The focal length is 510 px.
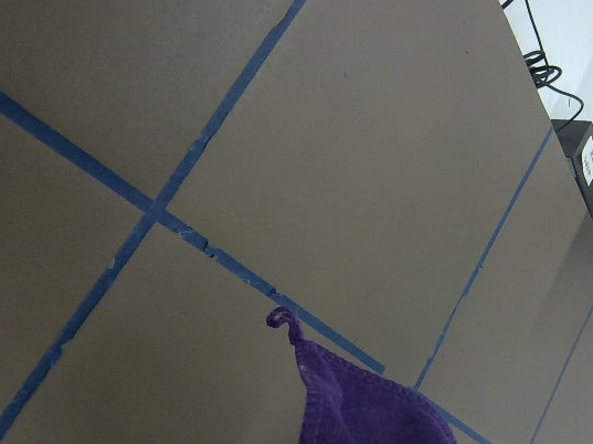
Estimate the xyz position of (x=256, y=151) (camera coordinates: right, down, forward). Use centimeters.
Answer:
(-3.0, -5.4, 39.6)

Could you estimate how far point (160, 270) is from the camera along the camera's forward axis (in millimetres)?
365

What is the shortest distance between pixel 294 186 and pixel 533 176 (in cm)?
40.9

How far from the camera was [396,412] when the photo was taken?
0.735 ft

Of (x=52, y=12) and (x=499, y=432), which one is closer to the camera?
(x=52, y=12)

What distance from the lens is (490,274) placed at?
657 mm

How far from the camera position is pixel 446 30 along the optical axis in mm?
508

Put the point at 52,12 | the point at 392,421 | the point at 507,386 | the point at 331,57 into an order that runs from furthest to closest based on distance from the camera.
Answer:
1. the point at 507,386
2. the point at 331,57
3. the point at 52,12
4. the point at 392,421

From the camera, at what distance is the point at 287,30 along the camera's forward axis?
39.3 centimetres

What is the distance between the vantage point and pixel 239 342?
421 mm

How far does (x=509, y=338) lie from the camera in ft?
2.38

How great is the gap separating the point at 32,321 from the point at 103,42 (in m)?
0.17

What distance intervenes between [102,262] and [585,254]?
0.79 metres

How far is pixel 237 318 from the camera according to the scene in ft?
1.36

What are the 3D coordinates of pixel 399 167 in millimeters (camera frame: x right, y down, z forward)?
(101, -54, 504)

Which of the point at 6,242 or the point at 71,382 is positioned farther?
the point at 71,382

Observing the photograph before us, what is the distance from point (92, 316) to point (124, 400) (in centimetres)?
7.0

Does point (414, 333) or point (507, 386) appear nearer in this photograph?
point (414, 333)

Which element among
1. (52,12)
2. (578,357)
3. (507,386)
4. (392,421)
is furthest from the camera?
(578,357)

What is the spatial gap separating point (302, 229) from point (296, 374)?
137 millimetres

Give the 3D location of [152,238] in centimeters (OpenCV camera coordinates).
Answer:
(-9.8, 1.1, 35.7)

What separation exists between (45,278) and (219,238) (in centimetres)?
12.1

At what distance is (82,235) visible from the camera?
327mm
